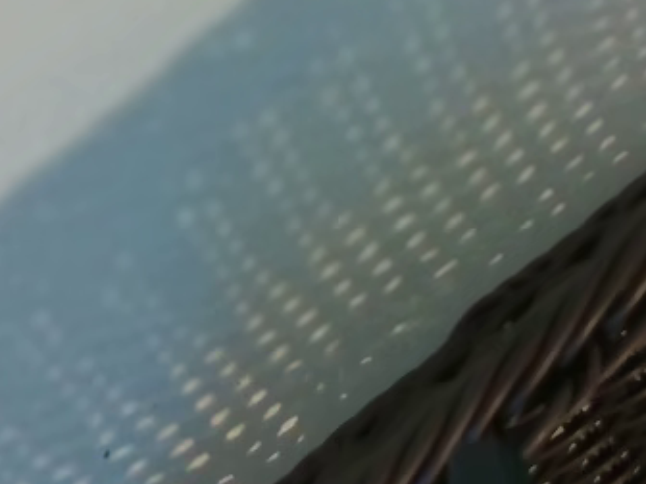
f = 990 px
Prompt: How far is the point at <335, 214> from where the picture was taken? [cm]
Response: 21.0 cm

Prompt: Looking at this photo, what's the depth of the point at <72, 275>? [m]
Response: 0.196 m

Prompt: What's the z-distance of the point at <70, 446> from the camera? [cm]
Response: 20.2 cm

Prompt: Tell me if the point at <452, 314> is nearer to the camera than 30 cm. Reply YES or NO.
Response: YES

